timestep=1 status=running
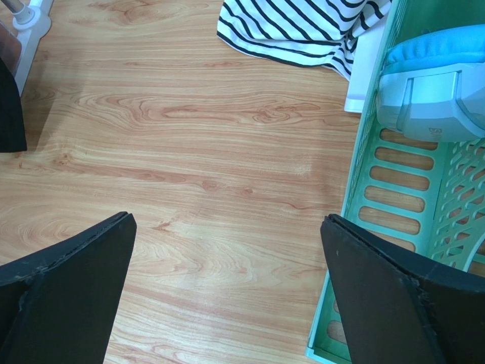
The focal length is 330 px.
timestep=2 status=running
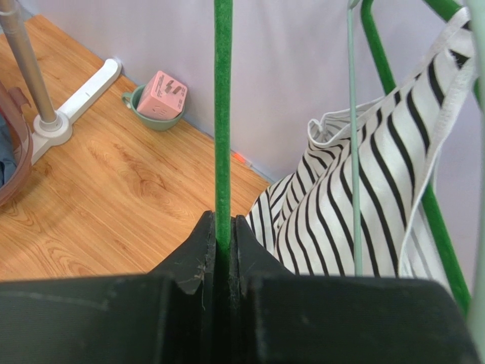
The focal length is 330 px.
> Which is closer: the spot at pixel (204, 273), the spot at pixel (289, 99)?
The spot at pixel (204, 273)
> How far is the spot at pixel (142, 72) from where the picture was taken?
~25 inches
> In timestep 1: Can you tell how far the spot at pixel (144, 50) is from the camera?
~20 inches
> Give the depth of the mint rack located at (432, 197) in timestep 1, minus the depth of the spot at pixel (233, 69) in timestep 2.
-6 inches
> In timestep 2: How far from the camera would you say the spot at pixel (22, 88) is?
~22 inches
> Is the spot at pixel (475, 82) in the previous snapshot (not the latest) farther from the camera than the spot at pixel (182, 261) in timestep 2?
Yep
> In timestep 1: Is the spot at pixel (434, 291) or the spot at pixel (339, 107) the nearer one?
The spot at pixel (434, 291)
